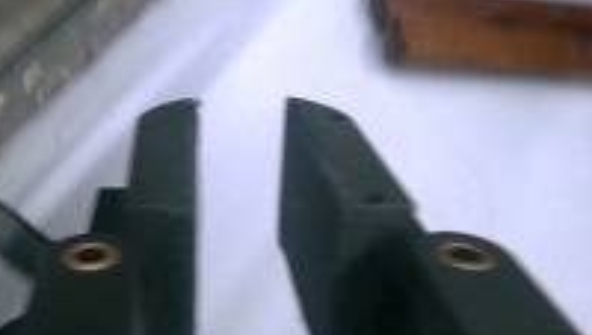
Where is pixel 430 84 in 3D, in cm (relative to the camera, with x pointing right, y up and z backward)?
(4.1, 2.6, -20.9)

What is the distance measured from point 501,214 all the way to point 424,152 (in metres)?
0.027

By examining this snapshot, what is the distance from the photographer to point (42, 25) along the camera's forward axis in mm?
136

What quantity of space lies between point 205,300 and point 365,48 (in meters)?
0.097

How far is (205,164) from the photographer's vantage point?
0.561ft

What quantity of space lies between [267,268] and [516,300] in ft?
0.324

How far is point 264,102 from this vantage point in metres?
0.186

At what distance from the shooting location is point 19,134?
15.7cm

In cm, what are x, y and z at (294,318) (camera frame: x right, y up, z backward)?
(-0.1, -3.6, -16.1)

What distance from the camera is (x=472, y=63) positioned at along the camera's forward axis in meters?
0.207

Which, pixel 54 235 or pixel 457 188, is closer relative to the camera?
pixel 54 235

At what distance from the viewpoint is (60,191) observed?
0.507 feet

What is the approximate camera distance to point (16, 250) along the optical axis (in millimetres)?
144

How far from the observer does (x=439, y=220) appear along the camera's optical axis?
0.187 m

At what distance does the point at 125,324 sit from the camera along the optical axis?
5.8 cm

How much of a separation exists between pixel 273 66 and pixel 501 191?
0.074 m

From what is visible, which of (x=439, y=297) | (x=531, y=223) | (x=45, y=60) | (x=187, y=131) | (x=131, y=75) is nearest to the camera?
(x=439, y=297)

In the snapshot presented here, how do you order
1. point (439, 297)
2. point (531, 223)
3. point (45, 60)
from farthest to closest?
point (531, 223) > point (45, 60) > point (439, 297)

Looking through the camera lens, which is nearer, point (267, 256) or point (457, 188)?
point (267, 256)

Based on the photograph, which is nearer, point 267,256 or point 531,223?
point 267,256

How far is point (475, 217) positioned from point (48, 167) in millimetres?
117

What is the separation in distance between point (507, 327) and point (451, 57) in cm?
14.6

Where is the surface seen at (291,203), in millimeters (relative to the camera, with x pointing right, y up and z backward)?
(-1, -5, -98)
